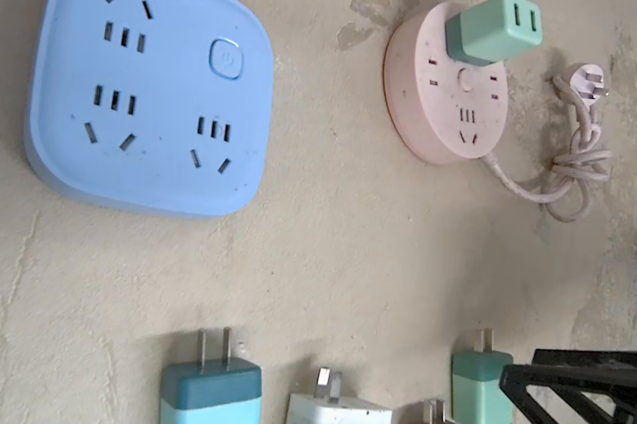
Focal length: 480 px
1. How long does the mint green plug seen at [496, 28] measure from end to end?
Approx. 2.6 inches
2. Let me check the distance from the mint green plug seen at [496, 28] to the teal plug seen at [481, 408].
Approx. 9.3 inches
